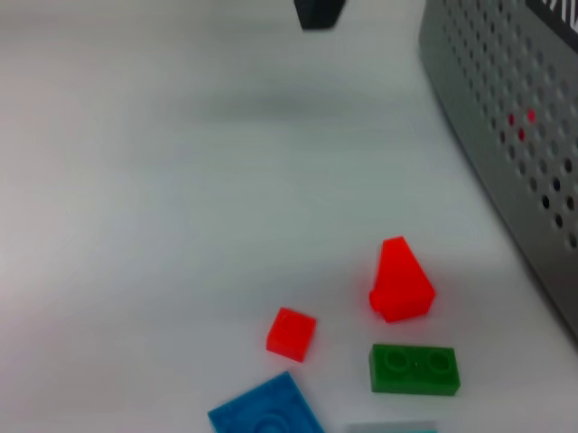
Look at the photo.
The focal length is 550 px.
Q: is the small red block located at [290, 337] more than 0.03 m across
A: No
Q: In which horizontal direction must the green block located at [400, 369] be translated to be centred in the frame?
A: Left
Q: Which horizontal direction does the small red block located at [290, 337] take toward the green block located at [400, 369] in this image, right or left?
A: Right
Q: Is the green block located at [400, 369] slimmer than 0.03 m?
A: Yes
